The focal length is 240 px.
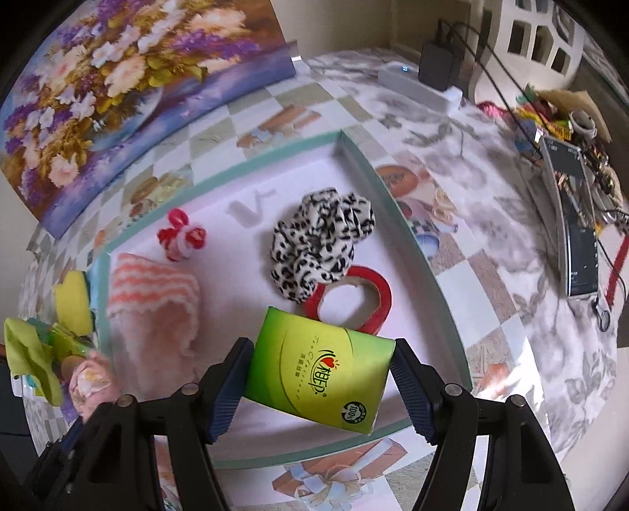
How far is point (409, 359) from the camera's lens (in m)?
0.091

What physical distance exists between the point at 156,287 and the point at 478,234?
26.1 cm

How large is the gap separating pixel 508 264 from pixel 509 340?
65 millimetres

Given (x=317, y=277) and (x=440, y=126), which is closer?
(x=317, y=277)

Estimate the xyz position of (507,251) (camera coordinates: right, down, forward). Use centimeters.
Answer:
(16.7, -2.2, 16.5)

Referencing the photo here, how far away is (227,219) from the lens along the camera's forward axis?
0.676 ft

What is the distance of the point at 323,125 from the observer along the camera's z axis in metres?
0.233

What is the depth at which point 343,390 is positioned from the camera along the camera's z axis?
0.095 metres

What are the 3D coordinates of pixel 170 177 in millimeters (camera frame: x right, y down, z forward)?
(-188, -127, 245)

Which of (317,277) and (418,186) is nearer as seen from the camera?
(317,277)

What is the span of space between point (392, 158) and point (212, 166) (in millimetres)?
196

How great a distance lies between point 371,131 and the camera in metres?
0.222

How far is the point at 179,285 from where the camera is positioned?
15.2cm

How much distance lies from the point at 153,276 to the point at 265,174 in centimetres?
13.3

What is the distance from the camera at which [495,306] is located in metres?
0.154

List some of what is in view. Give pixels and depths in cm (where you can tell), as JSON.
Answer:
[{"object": "green tissue pack", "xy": [320, 369], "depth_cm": 9.8}, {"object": "leopard-print scrunchie", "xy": [322, 239], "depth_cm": 14.3}, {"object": "teal-rimmed tray", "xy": [396, 235], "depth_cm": 17.0}, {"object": "pink striped cloth", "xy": [153, 298], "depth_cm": 13.9}, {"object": "red tape ring", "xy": [381, 290]}]

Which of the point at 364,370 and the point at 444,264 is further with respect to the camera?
the point at 444,264

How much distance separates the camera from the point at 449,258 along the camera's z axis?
17.1 centimetres
